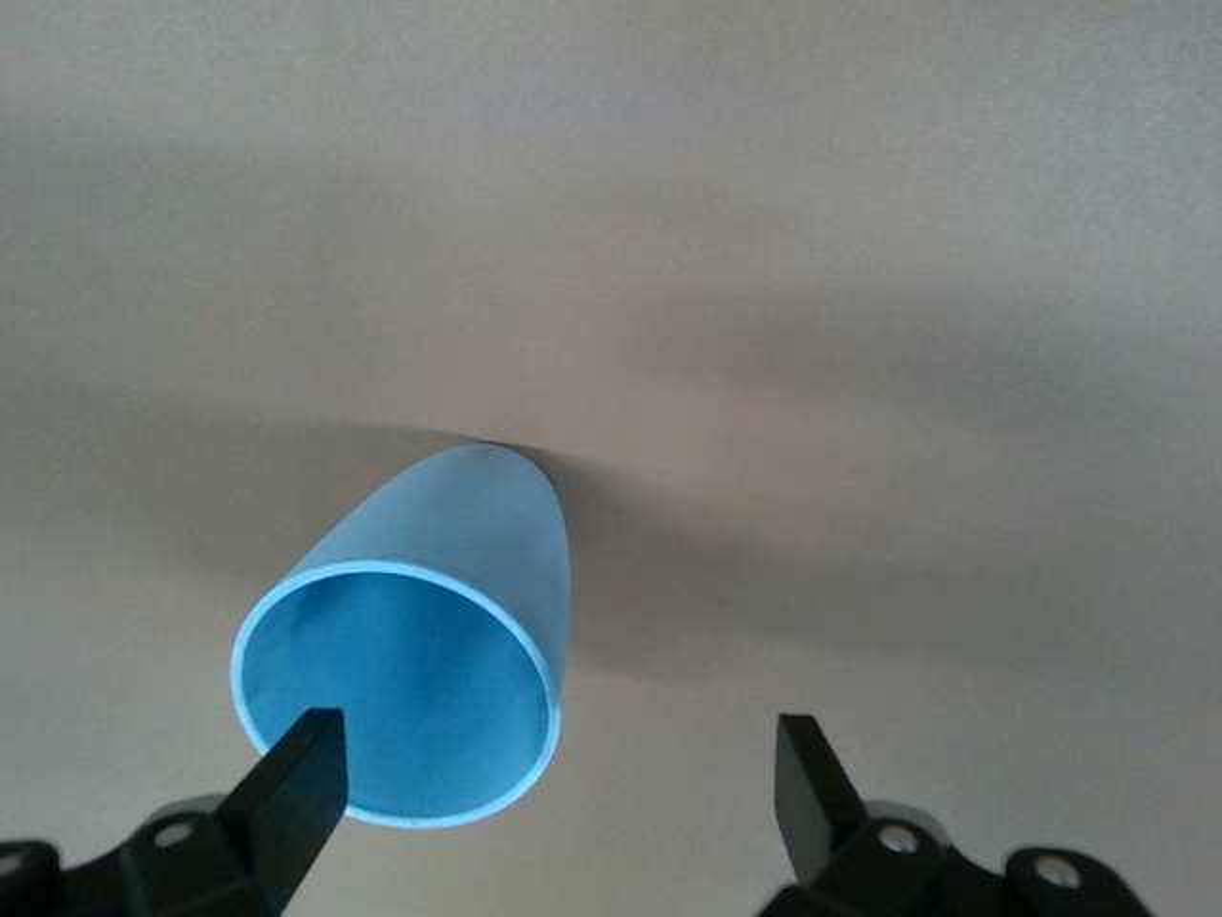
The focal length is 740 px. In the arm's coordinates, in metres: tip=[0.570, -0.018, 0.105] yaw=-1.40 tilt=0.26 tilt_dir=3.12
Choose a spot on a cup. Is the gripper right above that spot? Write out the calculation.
Cup: pixel (422, 619)
Going straight down, the gripper lands at: (570, 708)
Gap right in the image ≈ -0.057 m
Gap up in the image ≈ -0.024 m (measured in the arm's xy plane; from this camera angle, the point appears above the landing spot)
Image right, in the arm's axes = (cos(yaw), sin(yaw)) = (cos(-1.40), sin(-1.40)) = (0.170, -0.985)
Image up, in the arm's axes = (-sin(yaw), cos(yaw)) = (0.985, 0.170)
Move = gap right · image right + gap up · image up = -0.057 · (0.170, -0.985) + (-0.024) · (0.985, 0.170) = (-0.033, 0.052) m
New position = tip + move = (0.570, -0.018) + (-0.033, 0.052) = (0.537, 0.034) m
Distance to move = √((-0.033)² + 0.052²) = 0.062 m
Lined up (within 0.02 m)? 0.062 ≥ 0.02, so no
